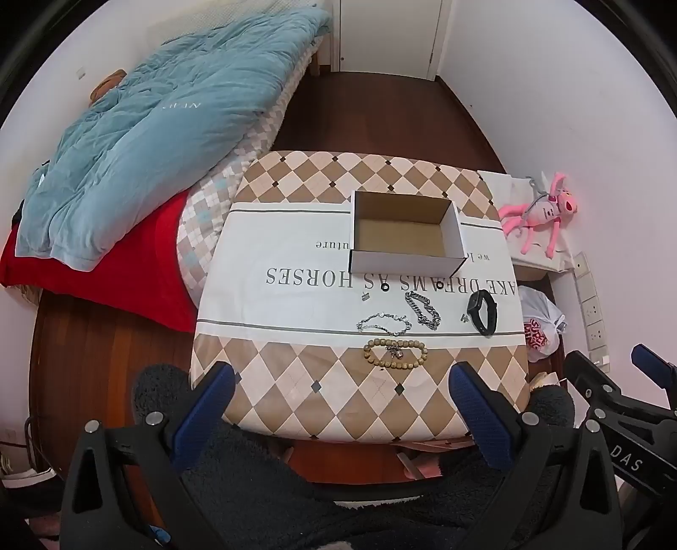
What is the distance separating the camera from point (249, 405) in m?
0.338

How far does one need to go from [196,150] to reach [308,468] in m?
0.894

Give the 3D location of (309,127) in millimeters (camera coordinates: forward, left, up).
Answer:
(1300, 180, 930)

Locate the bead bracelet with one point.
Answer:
[395, 353]

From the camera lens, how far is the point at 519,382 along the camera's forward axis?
0.350 meters

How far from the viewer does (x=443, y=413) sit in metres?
0.336

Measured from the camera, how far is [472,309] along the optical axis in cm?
38.6

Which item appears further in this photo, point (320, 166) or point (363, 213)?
point (320, 166)

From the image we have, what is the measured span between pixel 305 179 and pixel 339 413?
0.448 metres

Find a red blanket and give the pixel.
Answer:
[105,275]

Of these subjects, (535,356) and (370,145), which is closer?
(535,356)

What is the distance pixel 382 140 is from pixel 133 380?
166.4cm

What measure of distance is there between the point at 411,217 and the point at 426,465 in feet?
2.078

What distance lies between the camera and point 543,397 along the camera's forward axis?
1.087 ft

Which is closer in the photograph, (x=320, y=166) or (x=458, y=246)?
(x=458, y=246)

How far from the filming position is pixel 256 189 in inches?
19.69

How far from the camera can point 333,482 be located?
2.116 ft

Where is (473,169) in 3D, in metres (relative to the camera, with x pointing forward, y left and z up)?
(1.204, -0.739, 0.660)

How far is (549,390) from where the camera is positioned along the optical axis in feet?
1.117

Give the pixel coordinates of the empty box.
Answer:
(404,233)

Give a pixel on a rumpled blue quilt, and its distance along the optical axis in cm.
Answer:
[169, 127], 36.5 cm
